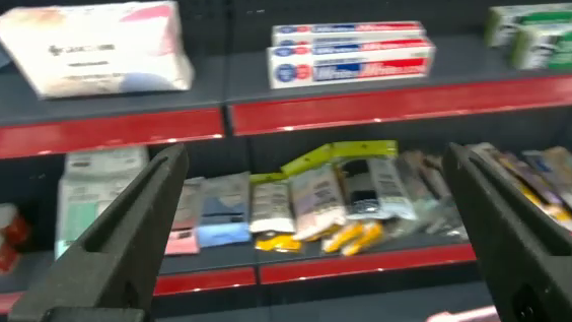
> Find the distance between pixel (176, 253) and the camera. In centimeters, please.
74.3 centimeters
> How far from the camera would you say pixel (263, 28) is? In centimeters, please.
62.4 centimeters
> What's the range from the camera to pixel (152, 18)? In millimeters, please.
398 millimeters
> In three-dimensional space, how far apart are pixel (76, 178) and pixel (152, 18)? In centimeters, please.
52.2 centimeters
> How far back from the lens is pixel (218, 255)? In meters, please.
0.744 meters
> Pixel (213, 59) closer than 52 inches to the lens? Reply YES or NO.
YES
